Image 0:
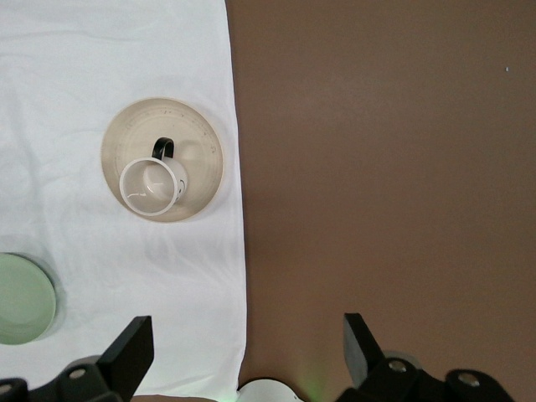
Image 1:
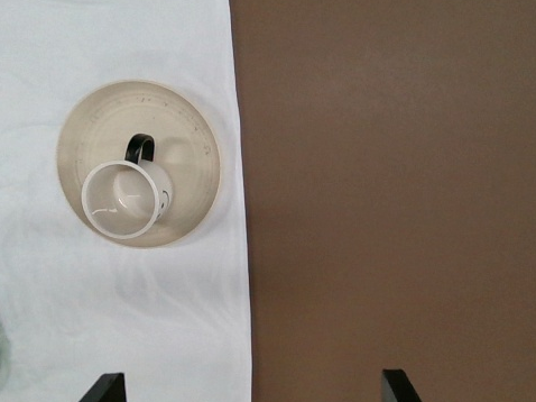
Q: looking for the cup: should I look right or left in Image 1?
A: left
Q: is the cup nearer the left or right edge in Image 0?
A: left
